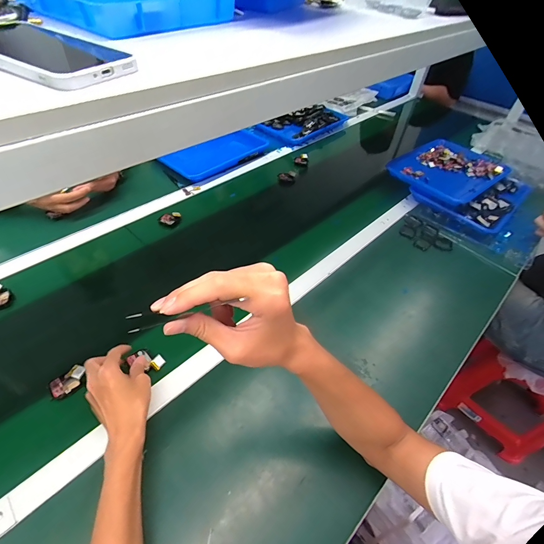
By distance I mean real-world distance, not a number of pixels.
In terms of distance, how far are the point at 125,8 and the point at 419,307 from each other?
25.68 inches

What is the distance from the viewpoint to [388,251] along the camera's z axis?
0.783m

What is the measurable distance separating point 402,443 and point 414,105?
1.622 metres

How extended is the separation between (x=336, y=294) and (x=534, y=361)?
61.4 cm

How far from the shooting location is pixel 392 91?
1.408 m

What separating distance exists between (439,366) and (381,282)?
0.213 m

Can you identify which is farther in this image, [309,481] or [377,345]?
[377,345]

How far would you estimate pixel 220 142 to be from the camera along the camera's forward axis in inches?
42.24

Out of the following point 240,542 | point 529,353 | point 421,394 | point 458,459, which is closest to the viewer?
point 458,459

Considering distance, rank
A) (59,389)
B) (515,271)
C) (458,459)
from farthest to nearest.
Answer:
(515,271), (59,389), (458,459)

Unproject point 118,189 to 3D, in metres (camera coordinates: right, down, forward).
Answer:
(-0.424, -0.228, 0.863)

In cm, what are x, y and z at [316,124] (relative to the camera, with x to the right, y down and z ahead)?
(15.9, -53.2, 112.3)

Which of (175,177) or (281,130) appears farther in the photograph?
(281,130)

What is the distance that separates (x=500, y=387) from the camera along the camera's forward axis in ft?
4.289

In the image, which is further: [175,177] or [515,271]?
[175,177]

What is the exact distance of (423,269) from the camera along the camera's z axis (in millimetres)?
758

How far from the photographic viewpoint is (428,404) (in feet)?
1.777

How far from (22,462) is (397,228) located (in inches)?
34.77

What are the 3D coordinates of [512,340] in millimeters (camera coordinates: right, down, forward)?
(648, 185, 842)

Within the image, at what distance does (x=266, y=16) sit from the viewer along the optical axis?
1.746 feet

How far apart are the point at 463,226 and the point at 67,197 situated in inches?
37.95

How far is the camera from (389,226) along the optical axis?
0.832 m

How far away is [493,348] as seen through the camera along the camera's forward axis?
0.986 m
